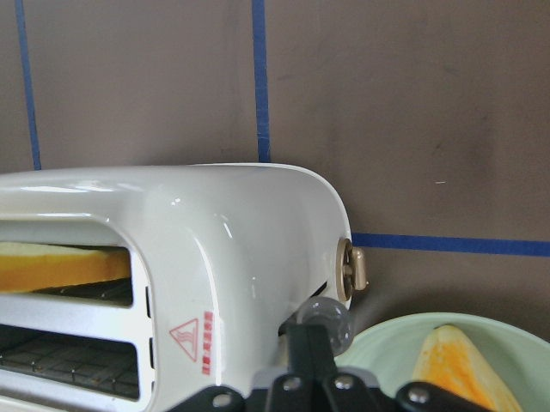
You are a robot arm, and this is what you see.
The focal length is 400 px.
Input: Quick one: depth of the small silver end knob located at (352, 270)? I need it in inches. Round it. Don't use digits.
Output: Ten inches
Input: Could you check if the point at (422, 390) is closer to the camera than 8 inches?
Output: Yes
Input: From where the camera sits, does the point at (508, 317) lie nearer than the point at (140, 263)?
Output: No
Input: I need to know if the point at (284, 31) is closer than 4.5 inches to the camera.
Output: No
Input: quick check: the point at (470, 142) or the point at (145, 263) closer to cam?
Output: The point at (145, 263)
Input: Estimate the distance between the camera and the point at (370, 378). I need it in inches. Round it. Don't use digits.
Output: Five inches
